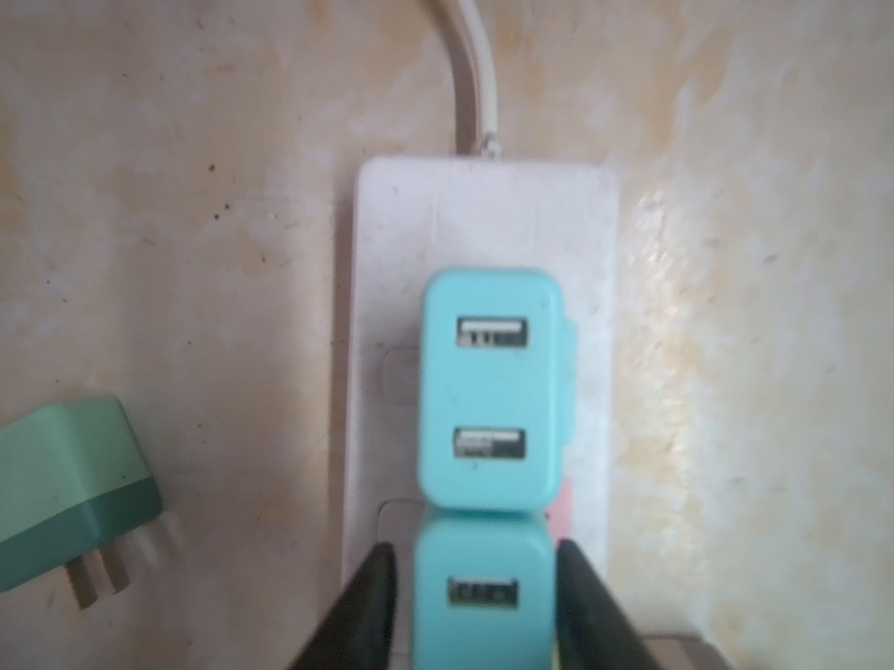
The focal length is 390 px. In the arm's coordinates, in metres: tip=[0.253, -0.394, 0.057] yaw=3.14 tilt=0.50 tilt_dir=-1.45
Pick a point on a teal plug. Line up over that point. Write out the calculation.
Teal plug: pixel (482, 605)
Where the gripper would land: (471, 568)
Error right in the picture ≈ 0.003 m
Error up in the picture ≈ 0.007 m (measured parallel to the ground, though from here the point appears below the landing spot)
Picture right, in the arm's axes = (cos(yaw), sin(yaw)) = (cos(3.14), sin(3.14)) = (-1.000, 0.002)
Picture up, in the arm's axes = (-sin(yaw), cos(yaw)) = (-0.002, -1.000)
Move = error right × picture right + error up × picture up = 0.003 × (-1.000, 0.002) + 0.007 × (-0.002, -1.000) = (-0.003, -0.007) m
New position = tip + move = (0.253, -0.394) + (-0.003, -0.007) = (0.250, -0.401) m
Length of the move = √((-0.003)² + (-0.007)²) = 0.008 m
Lined up already (within 0.02 m)? 0.008 < 0.02, so yes
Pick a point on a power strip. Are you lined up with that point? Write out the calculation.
Power strip: pixel (590, 239)
Where the gripper would land: (471, 568)
Error right in the picture ≈ 0.033 m
Error up in the picture ≈ 0.079 m
Picture right, in the arm's axes = (cos(yaw), sin(yaw)) = (cos(3.14), sin(3.14)) = (-1.000, 0.002)
Picture up, in the arm's axes = (-sin(yaw), cos(yaw)) = (-0.002, -1.000)
Move = error right × picture right + error up × picture up = 0.033 × (-1.000, 0.002) + 0.079 × (-0.002, -1.000) = (-0.033, -0.079) m
New position = tip + move = (0.253, -0.394) + (-0.033, -0.079) = (0.220, -0.473) m
Length of the move = √((-0.033)² + (-0.079)²) = 0.086 m
Lined up (within 0.02 m)? 0.086 ≥ 0.02, so no
